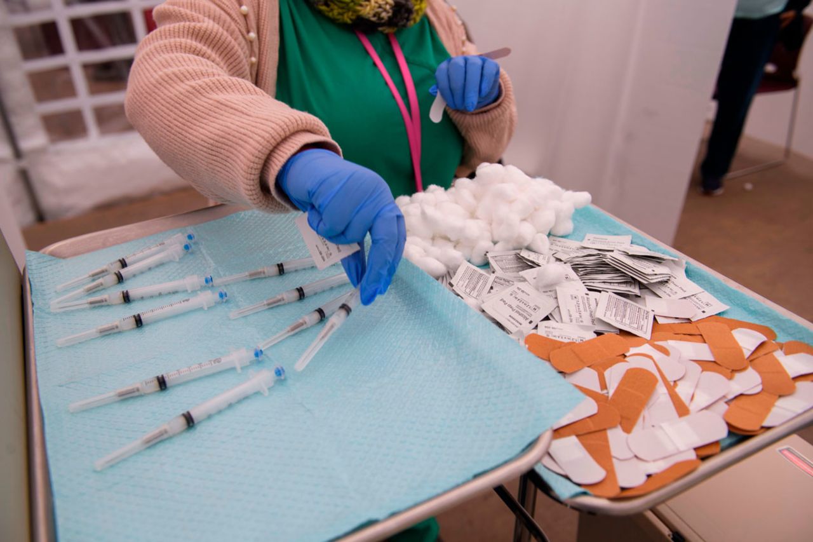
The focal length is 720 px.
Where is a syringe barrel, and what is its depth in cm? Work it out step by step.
Location: (212, 366)
Edge pixels: (164, 381), (262, 351)
Apparent span = √((262 - 164)² + (381 - 351)²) = 102 px
Actual span ≈ 7.3 cm
Distance = focal length · actual span / apparent span = 720 · 7.3 / 102 = 51.5 cm
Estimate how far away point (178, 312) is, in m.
0.59
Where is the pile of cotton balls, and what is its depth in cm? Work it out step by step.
Location: (484, 218)
Edge pixels: (406, 234), (589, 196)
Apparent span = √((589 - 406)² + (234 - 196)²) = 187 px
Actual span ≈ 17.3 cm
Distance = focal length · actual span / apparent span = 720 · 17.3 / 187 = 66.6 cm
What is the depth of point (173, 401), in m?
0.50
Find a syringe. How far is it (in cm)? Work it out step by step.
Location: (171, 377)
Edge pixels: (67, 408), (261, 351)
Apparent span = √((261 - 67)² + (408 - 351)²) = 202 px
Actual span ≈ 14.3 cm
Distance = focal length · actual span / apparent span = 720 · 14.3 / 202 = 51.0 cm
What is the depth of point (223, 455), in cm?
45.9
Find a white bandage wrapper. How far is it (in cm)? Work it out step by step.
Location: (677, 436)
Edge pixels: (629, 448), (725, 423)
Apparent span = √((725 - 629)² + (448 - 423)²) = 99 px
Actual span ≈ 6.6 cm
Distance = focal length · actual span / apparent span = 720 · 6.6 / 99 = 48.0 cm
